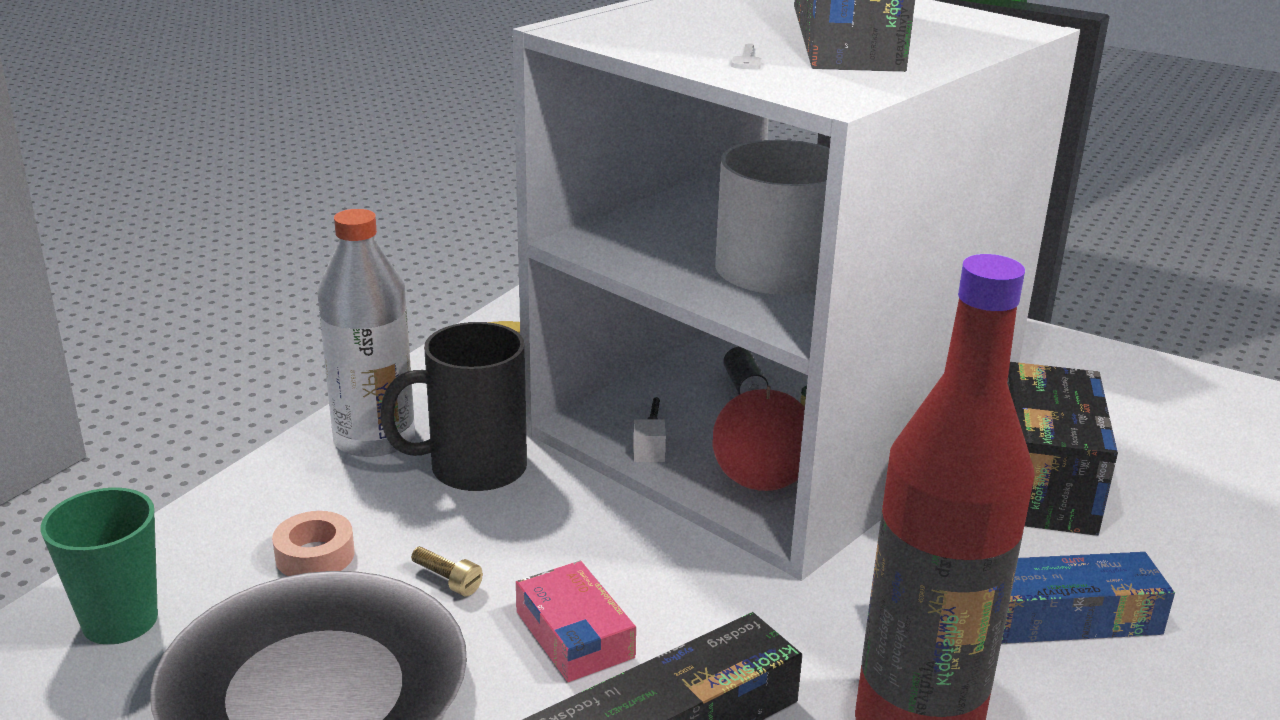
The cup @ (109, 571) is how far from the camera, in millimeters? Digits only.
804

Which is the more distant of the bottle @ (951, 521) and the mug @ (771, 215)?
mug

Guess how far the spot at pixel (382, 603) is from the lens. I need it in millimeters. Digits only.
858

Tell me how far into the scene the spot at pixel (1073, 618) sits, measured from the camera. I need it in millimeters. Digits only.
852

